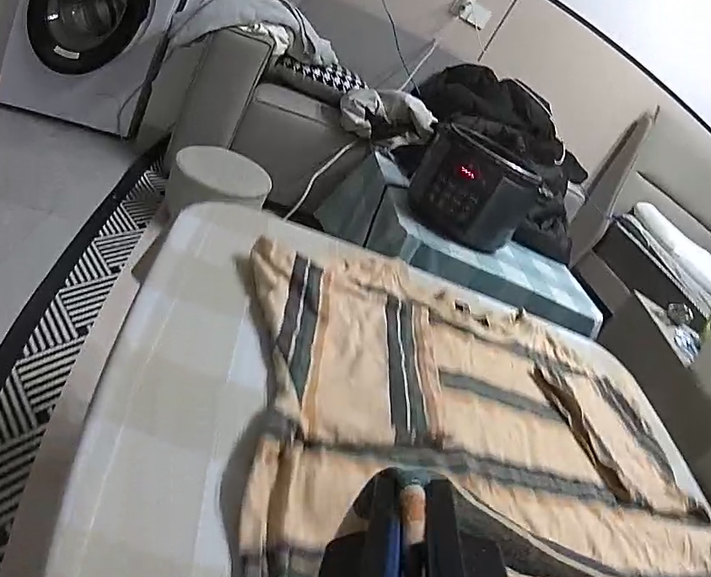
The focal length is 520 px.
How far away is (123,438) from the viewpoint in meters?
0.315

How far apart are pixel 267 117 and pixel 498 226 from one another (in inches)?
35.64

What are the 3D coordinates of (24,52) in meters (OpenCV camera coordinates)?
(-1.396, -1.030, 1.682)

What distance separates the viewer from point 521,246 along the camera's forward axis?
1567 millimetres

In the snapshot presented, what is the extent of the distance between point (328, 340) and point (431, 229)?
85.2cm

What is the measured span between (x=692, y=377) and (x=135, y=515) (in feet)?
3.048

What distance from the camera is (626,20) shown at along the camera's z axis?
100.25 inches

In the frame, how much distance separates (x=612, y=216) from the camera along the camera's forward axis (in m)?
2.900

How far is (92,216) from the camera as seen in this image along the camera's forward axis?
56.46 inches

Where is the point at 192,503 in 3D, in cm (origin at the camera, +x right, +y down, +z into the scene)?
(-10.6, 13.2, 29.8)

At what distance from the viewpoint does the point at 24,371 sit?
2.954ft

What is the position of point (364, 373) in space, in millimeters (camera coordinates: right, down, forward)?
(8, 78, 474)

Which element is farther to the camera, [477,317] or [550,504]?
[477,317]

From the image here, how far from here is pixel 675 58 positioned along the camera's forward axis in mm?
2647

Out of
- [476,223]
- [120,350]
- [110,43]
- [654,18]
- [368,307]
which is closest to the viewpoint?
[120,350]

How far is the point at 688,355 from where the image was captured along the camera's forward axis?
919mm

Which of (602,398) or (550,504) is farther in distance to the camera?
(602,398)

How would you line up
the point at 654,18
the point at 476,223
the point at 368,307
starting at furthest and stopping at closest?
the point at 654,18
the point at 476,223
the point at 368,307

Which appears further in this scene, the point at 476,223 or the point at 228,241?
the point at 476,223

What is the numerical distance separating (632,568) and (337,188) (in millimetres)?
1594

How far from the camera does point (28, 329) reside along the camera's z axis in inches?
39.05

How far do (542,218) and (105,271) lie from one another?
4.314ft

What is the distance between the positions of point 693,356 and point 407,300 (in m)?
0.703
